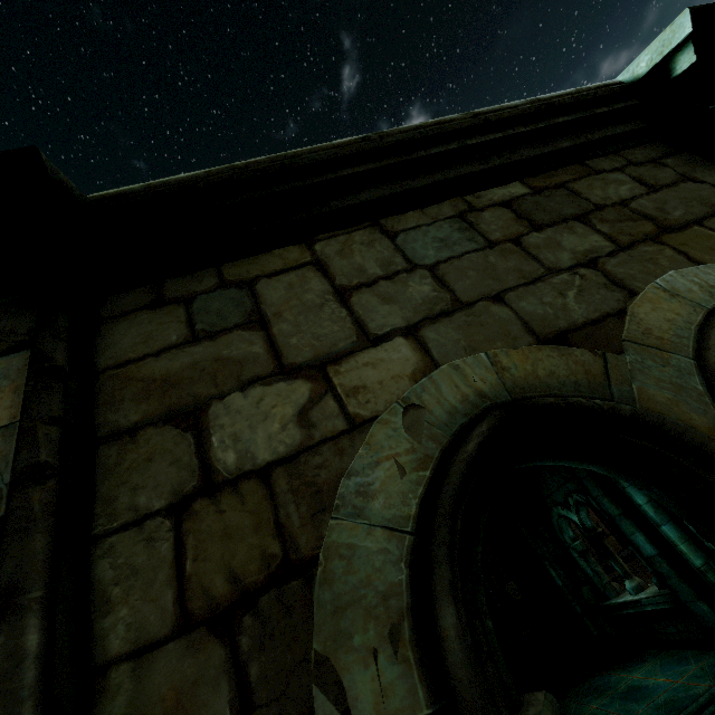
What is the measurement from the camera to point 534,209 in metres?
1.85

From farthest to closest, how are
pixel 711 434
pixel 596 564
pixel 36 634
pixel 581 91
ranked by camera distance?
pixel 596 564 → pixel 581 91 → pixel 711 434 → pixel 36 634

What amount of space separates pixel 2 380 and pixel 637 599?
9.90m

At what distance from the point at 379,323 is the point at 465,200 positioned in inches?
41.0

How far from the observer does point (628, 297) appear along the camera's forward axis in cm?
143

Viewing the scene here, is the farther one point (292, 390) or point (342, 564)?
point (292, 390)

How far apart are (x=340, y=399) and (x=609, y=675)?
10.3 m

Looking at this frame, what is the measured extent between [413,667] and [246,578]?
419 millimetres

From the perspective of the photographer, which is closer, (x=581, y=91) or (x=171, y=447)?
(x=171, y=447)

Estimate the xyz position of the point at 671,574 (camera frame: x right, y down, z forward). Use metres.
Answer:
(4.95, 3.42, 5.63)

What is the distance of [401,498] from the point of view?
0.97 m

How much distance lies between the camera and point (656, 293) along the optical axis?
4.64ft

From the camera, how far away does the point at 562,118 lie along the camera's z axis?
2.17 m

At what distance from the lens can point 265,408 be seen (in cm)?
117

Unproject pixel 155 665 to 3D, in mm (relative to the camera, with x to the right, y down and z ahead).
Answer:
(-438, 669, 777)

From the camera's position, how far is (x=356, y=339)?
4.39 ft

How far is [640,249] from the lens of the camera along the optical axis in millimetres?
1615

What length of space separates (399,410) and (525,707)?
728mm

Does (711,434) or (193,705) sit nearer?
(193,705)

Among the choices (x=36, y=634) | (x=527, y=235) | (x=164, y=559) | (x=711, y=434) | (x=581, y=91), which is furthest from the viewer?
(x=581, y=91)

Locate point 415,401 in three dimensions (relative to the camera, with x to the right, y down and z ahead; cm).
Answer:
(19, 14, 115)

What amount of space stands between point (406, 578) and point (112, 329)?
1.39 meters

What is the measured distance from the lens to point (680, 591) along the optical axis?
559cm
